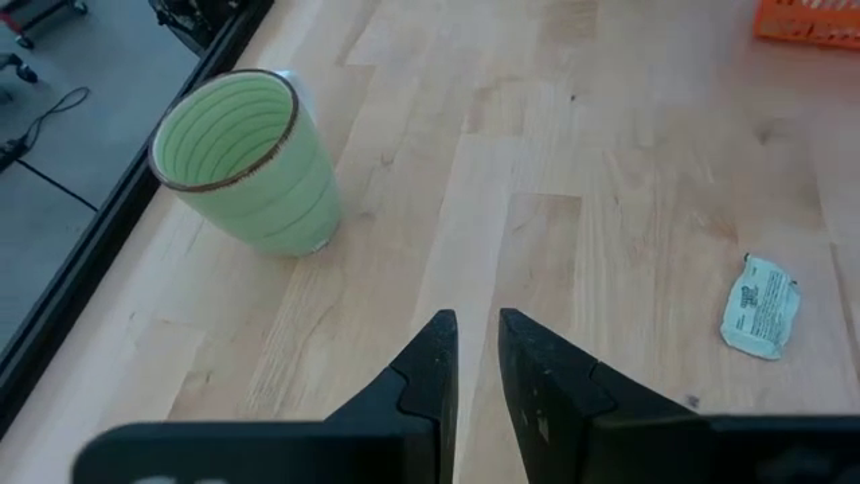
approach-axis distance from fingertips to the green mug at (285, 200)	140 mm
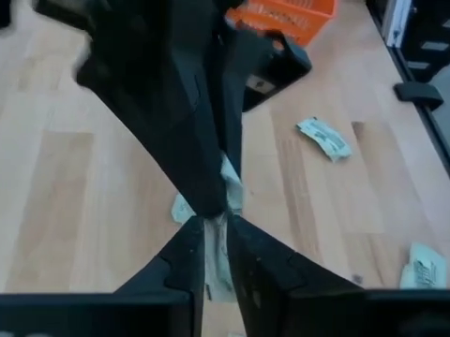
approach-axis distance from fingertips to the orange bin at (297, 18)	297 mm
